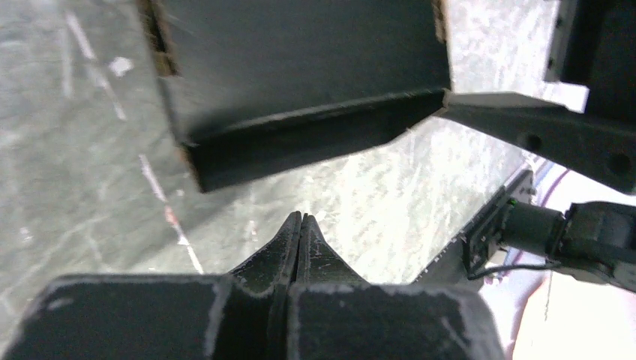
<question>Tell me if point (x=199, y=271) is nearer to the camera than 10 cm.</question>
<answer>nope</answer>
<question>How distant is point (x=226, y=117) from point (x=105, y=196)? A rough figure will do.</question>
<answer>6 cm</answer>
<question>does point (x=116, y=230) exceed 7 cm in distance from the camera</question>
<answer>yep</answer>
